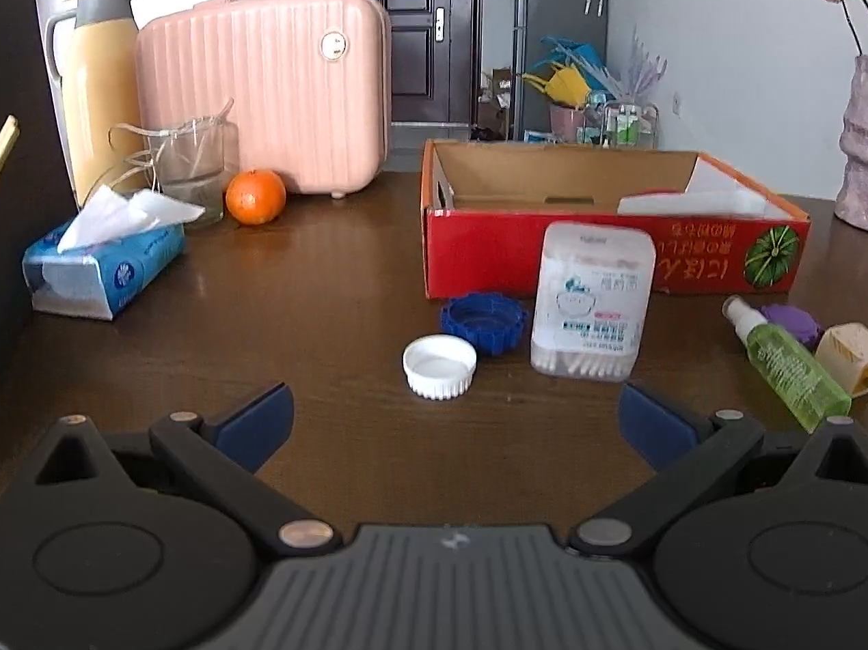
Operator: Is the white cap at (439,364) too wide for a 9.3 centimeters grip?
Robot: no
Operator: The tissue pack at (89,283) is fixed in place; which horizontal direction should the white cap at (439,364) be shifted to reach it?
Robot: left
Operator: Given that the cardboard box at (735,252) won't move, must the tissue pack at (89,283) go left or right to reach it?
Robot: right
Operator: Judging by the image, which way, down or up, should the white cap at (439,364) go to reach the cardboard box at (735,252)?
Robot: up
